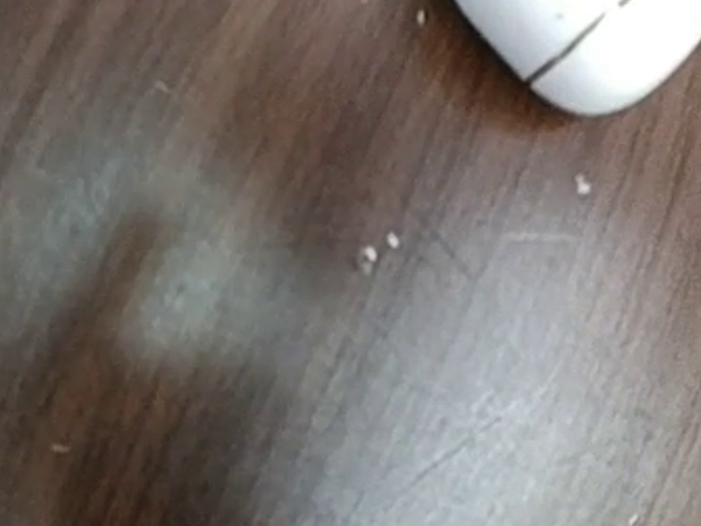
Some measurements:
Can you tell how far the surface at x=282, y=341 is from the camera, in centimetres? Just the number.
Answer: 10.5
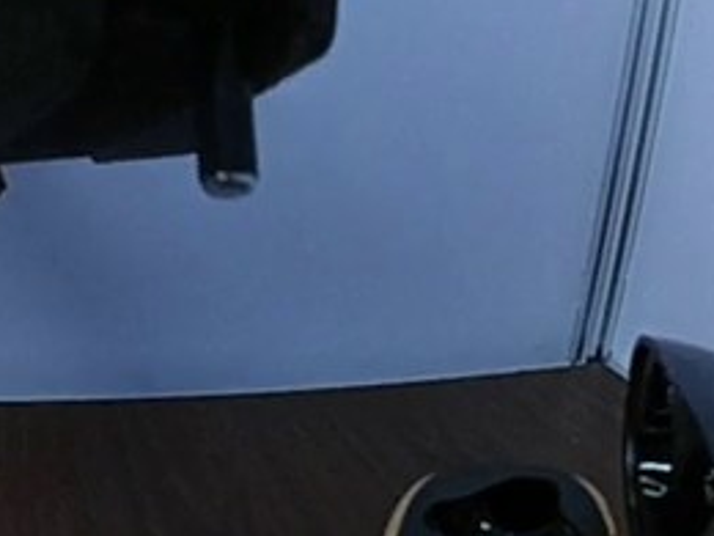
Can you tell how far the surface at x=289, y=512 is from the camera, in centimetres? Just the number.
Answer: 61.5
